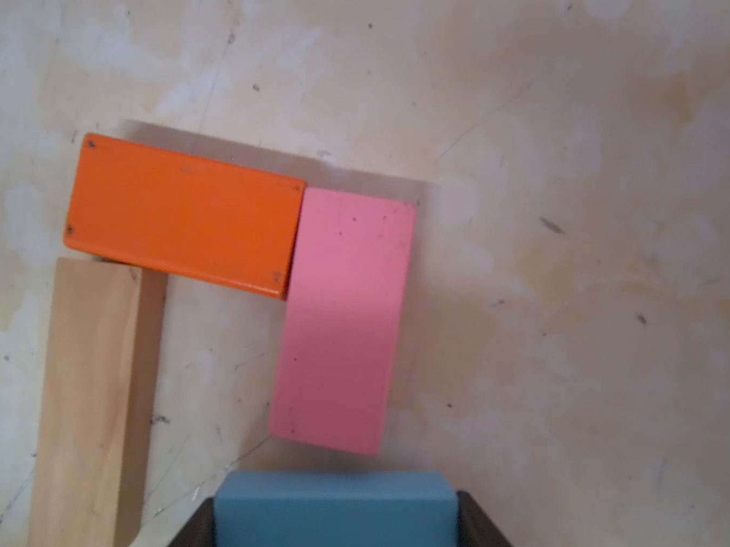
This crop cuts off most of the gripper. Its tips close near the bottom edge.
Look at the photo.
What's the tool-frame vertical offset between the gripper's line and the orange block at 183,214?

up by 6.8 cm

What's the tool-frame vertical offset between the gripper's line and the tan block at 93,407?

up by 2.4 cm

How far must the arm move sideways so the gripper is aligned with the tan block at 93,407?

left by 6.4 cm

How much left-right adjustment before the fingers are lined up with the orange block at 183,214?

left by 3.8 cm

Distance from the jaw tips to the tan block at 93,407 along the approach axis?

1.4 cm

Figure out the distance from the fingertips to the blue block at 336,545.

1.4 cm

